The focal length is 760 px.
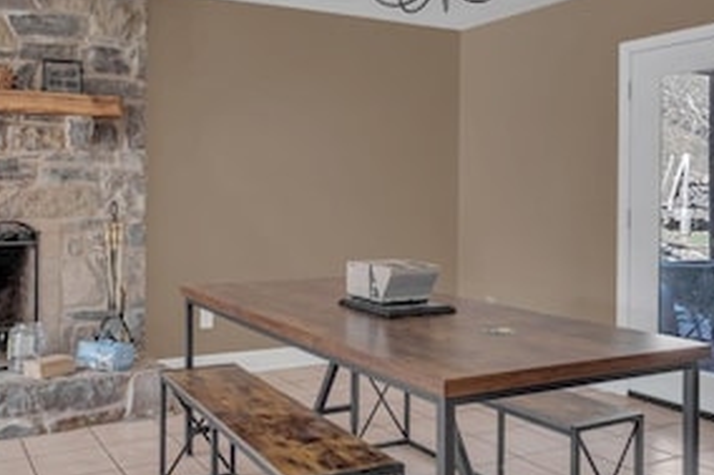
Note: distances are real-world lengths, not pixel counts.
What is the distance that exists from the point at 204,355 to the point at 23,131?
5.64ft

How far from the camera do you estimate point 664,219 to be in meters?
4.27

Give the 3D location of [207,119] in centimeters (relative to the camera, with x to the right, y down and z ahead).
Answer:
(-92, -72, 453)

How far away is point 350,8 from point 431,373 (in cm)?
360

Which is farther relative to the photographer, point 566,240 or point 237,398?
point 566,240

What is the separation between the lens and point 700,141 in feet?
13.5

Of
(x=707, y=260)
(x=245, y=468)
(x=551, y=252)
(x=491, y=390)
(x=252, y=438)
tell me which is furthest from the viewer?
(x=551, y=252)

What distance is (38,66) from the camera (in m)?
3.88

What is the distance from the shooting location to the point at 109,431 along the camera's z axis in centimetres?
368

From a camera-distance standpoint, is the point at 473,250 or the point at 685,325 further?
the point at 473,250

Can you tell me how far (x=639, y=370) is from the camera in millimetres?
2013

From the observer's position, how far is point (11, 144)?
381 cm

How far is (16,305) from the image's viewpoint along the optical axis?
156 inches

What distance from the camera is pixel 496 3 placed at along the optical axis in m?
4.82

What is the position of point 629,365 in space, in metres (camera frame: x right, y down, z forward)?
(0.66, 0.31, 1.98)

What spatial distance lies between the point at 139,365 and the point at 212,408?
1.64 metres

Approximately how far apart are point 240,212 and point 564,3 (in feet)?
7.79

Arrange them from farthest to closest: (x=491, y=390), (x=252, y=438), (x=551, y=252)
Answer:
1. (x=551, y=252)
2. (x=252, y=438)
3. (x=491, y=390)

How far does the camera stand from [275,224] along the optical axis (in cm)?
484

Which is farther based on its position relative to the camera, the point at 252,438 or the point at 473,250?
the point at 473,250

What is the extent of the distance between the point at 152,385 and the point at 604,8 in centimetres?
330

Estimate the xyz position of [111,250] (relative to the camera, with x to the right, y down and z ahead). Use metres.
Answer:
(-1.37, 0.07, 4.13)

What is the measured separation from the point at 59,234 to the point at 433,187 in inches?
104
